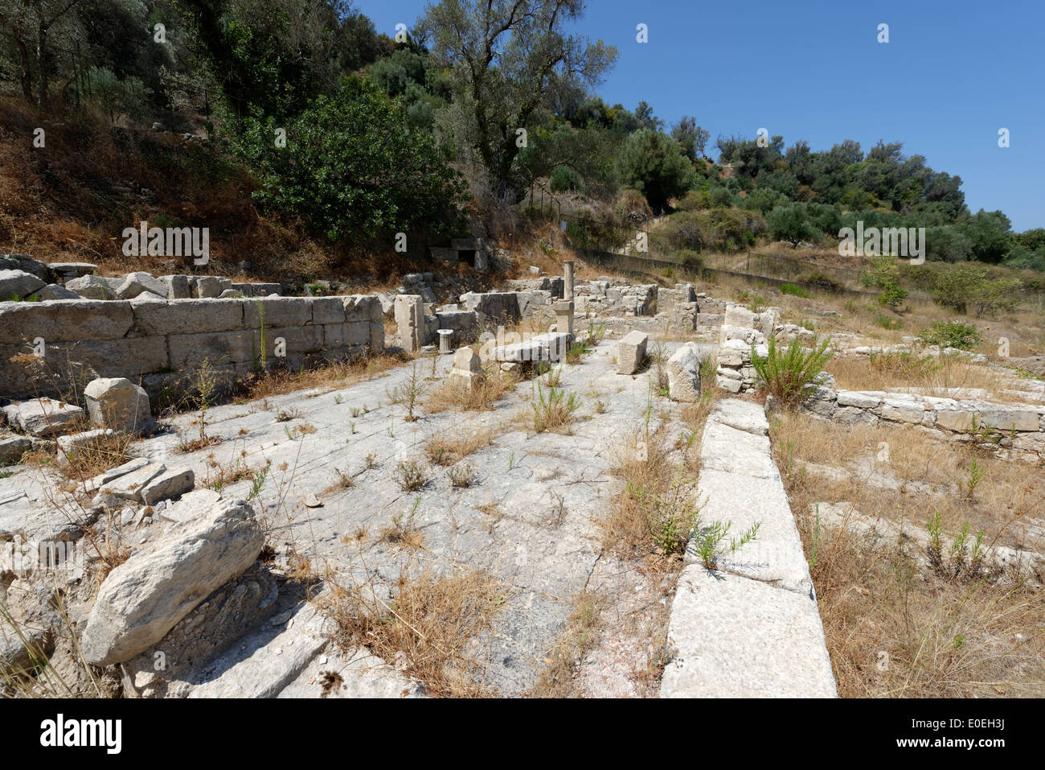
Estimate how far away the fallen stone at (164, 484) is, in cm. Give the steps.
Endpoints: (140, 492), (194, 479)
Real size ≈ 32.3 cm
Size in pixels = √((194 - 140)² + (492 - 479)²) = 56 px
Focal length ≈ 440 px
Depth = focal length · real size / size in pixels = 440 · 32.3 / 56 = 253.8 cm
